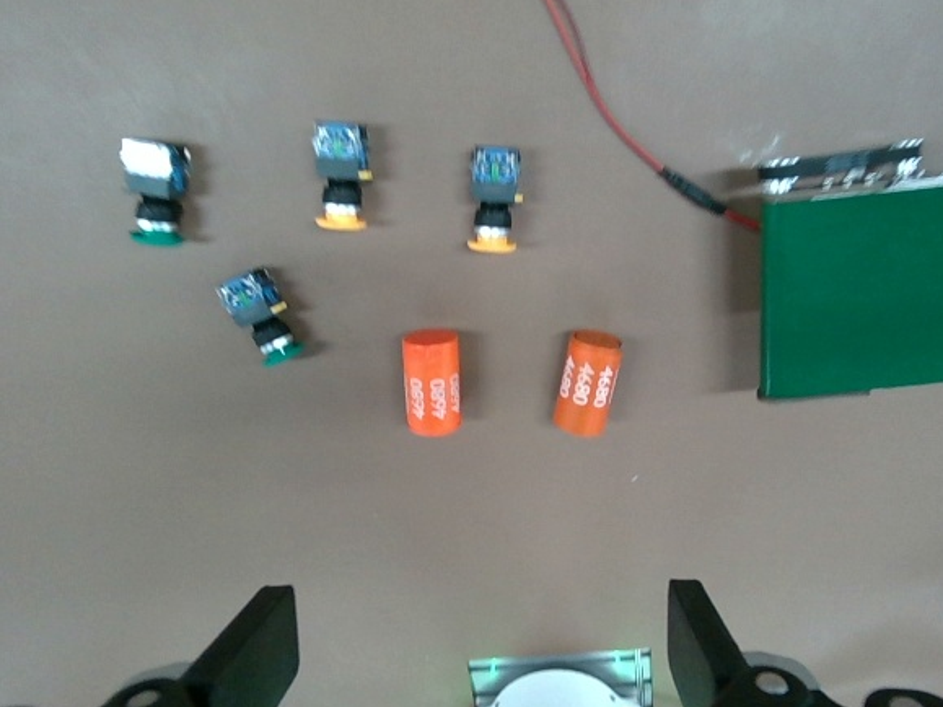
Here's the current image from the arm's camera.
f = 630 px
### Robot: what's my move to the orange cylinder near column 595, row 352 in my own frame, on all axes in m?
0.064 meters to the right / 0.038 meters up / 0.338 meters forward

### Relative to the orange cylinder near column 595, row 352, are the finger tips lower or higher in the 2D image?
lower

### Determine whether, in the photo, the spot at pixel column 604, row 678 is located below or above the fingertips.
below

